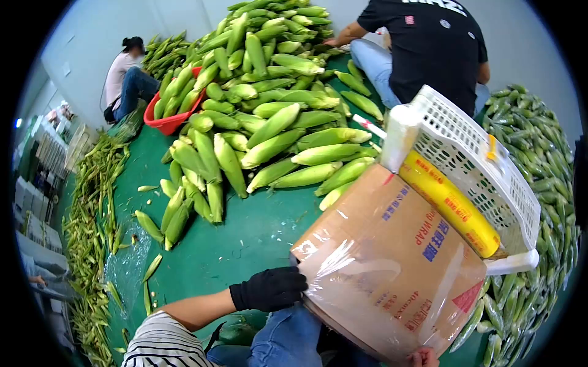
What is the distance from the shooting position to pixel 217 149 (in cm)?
64.2

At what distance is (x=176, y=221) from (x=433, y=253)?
0.856m

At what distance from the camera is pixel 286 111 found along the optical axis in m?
0.636

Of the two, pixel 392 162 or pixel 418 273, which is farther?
pixel 392 162

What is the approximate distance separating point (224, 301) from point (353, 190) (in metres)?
0.372

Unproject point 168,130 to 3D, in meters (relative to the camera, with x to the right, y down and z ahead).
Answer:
(-0.674, -0.270, 0.765)

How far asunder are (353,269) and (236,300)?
24.3 cm

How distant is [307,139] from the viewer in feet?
2.293

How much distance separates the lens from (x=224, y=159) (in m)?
0.649

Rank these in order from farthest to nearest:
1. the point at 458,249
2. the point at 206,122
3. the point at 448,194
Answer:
the point at 206,122 → the point at 448,194 → the point at 458,249

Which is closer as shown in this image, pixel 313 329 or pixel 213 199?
pixel 313 329

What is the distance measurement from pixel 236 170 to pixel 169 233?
401 millimetres

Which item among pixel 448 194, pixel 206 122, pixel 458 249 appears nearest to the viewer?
pixel 458 249

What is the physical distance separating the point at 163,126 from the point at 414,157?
3.394ft

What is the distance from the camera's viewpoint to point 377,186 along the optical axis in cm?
41.0

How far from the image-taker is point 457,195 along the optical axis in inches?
14.96

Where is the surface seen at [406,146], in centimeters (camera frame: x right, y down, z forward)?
(21.9, -7.7, 34.3)

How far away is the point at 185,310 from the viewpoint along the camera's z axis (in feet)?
0.864

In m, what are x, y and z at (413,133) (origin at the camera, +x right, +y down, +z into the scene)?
(0.213, -0.095, 0.303)

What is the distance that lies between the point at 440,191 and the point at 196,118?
0.871 meters

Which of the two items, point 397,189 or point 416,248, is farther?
point 397,189

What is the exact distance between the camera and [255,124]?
69.5cm

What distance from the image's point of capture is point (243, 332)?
420 millimetres
